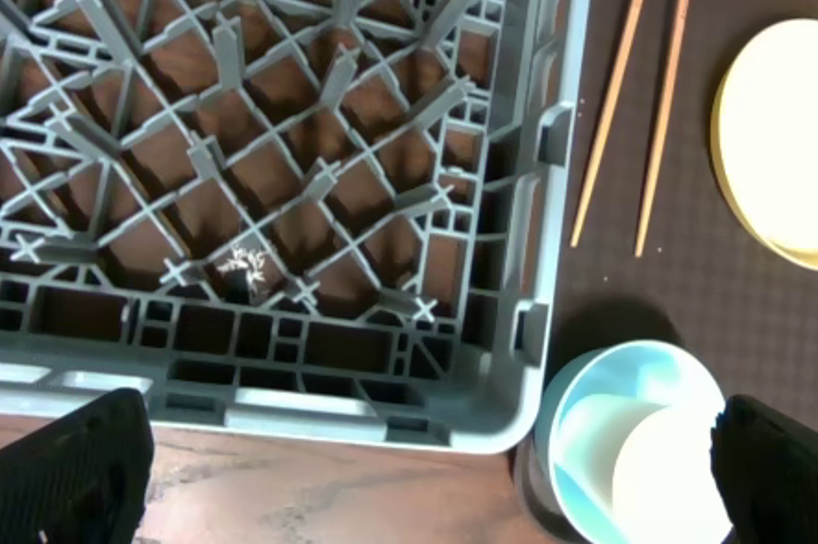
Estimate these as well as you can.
Measured along the approach axis, the fingertips are short of the grey dish rack at (8,319) by 16.6 cm.
Taken left-right from the claw, the grey dish rack at (8,319) is located 20.6 cm to the left.
